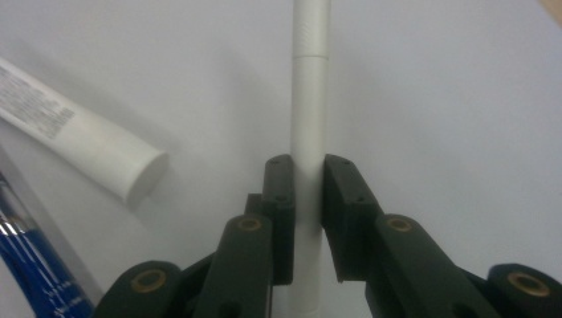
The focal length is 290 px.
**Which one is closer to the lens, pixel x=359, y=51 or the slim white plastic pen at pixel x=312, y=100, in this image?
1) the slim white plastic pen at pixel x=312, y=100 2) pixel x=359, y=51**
1

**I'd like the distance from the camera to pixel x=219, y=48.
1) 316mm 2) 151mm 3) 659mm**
2

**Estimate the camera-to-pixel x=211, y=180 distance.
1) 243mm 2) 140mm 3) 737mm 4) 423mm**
2

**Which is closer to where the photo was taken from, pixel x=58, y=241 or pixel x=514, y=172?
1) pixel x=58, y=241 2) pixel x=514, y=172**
1

